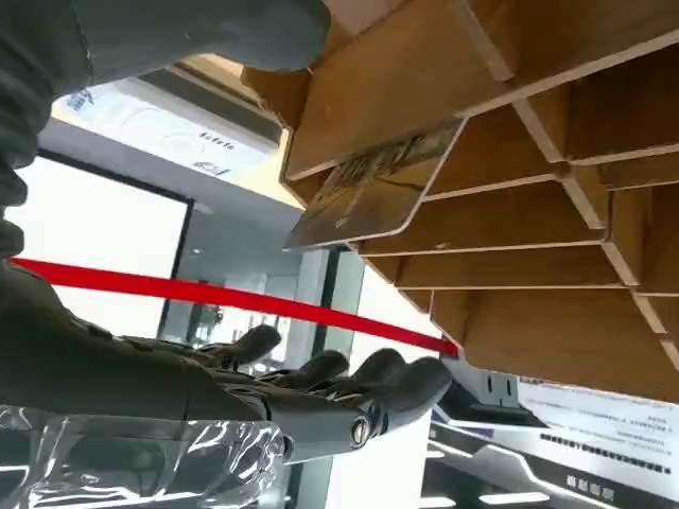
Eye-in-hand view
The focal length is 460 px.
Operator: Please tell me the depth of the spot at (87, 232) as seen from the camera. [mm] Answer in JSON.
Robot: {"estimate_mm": 3085}
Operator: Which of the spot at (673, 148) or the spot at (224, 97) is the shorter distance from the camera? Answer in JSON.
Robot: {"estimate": "spot at (673, 148)"}
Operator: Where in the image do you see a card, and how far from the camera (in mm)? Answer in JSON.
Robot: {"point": [375, 197], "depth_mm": 124}
